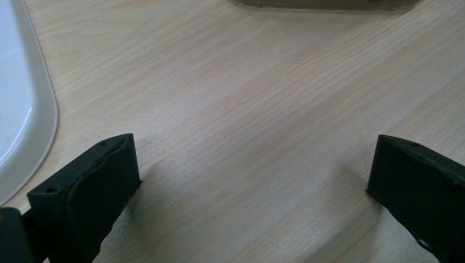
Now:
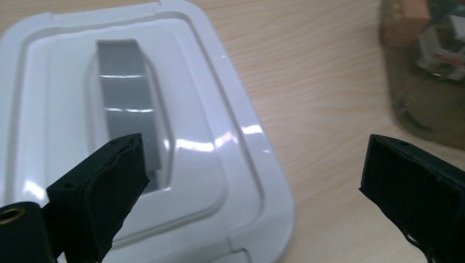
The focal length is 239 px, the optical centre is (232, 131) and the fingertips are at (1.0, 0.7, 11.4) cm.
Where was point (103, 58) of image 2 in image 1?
out of view
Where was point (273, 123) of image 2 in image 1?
[58, 30]
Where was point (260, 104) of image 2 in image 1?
[45, 14]
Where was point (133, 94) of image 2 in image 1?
out of view
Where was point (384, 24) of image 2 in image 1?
out of view
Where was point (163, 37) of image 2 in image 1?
out of view
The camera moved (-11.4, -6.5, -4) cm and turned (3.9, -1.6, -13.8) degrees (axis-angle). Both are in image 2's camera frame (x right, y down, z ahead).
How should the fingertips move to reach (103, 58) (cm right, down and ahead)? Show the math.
Match in image 1: out of view, so can't triangulate
Depth ~ 14.2 cm
Right of the camera = (x - centre x) * depth / focal length = (103 - 232) * 14.2 / 239 = -7.7 cm
Down from the camera = (y - centre y) * depth / focal length = (58 - 131) * 14.2 / 239 = -4.3 cm
Offset = (right, down, depth) - fingertips = (-7.7, -4.3, 14.2) - (1.0, 0.7, 11.4) = (-8.7, -5.0, 2.8) cm
Would the fingertips close on that exact spot? no
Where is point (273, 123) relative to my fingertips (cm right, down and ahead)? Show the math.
Match in image 1: (58, 30)
Lens distortion: small
Corrected for the turn = (58, 30) rotated by (-3.9, 1.6, 13.8) degrees = (99, 15)
Parallax in x = 99 - 273 = -174 px
Pixels from centre = 99 - 232 = -133 px
Depth = (focal length * move right - pixels from centre * move ahead) / parallax = (239 * (-11.4) - (-133) * (-4)) / (-174) = (-2724.6 - 532) / (-174) = -3256.6 / (-174) = 18.7 cm
Right of the camera = (x - centre x) * depth / focal length = (273 - 232) * 18.7 / 239 = 3.2 cm
Down from the camera = (y - centre y) * depth / focal length = (123 - 131) * 18.7 / 239 = -0.6 cm
Offset = (right, down, depth) - fingertips = (3.2, -0.6, 18.7) - (1.0, 0.7, 11.4) = (2.2, -1.3, 7.3) cm
Would the fingertips close on that exact spot? no
